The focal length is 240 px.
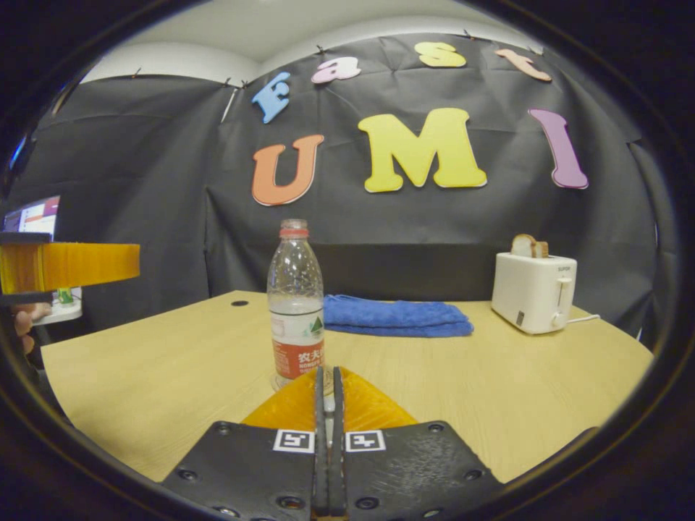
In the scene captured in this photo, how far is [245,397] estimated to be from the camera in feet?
0.713

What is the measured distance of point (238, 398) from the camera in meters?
0.213

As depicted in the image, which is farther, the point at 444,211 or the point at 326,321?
the point at 444,211

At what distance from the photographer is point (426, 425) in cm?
6.4

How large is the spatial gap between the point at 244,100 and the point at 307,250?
1.249 m

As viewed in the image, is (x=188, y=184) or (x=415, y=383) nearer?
(x=415, y=383)

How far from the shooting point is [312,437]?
0.199 ft

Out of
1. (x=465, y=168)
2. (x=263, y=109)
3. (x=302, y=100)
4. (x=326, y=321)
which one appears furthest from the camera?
(x=263, y=109)

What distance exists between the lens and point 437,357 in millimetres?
324

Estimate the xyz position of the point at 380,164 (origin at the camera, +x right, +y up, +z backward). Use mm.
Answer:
(100, 317, -625)

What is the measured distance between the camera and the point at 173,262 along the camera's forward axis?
27.17 inches

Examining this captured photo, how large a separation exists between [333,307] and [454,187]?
0.466 m

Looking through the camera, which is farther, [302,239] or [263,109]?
[263,109]

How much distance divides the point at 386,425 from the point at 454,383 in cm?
23.6

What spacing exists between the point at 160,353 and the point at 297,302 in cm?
33.2

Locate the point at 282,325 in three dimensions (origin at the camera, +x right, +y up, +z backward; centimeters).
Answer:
(-6.4, -7.4, -21.9)

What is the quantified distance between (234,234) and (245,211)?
0.350 ft

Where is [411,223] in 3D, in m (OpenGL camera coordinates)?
(0.170, 0.109, -0.595)

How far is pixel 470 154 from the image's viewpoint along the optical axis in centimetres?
51.4

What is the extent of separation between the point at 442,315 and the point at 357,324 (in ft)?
0.583

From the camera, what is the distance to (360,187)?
0.647 meters

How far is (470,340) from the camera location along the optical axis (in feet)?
1.195

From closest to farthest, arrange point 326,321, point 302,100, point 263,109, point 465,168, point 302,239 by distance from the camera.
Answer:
point 302,239 → point 326,321 → point 465,168 → point 302,100 → point 263,109
